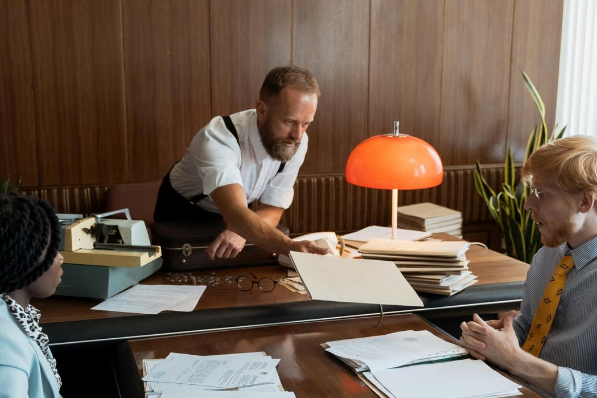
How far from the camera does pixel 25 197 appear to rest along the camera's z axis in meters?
1.66

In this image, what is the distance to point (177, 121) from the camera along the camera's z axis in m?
4.33

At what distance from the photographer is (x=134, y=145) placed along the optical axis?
428 cm

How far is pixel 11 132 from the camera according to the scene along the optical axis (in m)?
4.09

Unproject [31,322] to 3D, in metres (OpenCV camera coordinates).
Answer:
(-0.59, 0.27, 1.72)

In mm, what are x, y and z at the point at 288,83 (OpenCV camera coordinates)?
(-37, -441, 3021)

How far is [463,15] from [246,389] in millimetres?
3583

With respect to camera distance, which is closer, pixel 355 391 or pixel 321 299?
pixel 355 391

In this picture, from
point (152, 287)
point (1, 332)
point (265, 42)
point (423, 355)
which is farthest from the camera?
point (265, 42)

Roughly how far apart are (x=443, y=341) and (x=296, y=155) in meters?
1.47

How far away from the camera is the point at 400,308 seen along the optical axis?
241cm

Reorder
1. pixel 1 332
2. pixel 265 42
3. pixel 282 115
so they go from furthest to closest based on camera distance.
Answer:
pixel 265 42
pixel 282 115
pixel 1 332

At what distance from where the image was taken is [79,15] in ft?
13.4

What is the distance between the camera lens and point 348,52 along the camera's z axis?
4602 mm

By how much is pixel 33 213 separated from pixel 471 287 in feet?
4.81

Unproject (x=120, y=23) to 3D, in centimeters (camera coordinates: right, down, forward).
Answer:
(-93, -92, 416)

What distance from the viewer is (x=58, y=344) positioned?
2102mm

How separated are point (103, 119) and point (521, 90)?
102 inches

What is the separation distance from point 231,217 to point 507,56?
2752 mm

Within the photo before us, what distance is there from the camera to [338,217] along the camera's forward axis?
4.74 metres

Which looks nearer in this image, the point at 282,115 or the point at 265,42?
the point at 282,115

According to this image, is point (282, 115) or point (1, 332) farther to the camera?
point (282, 115)

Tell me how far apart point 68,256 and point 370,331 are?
3.10 ft
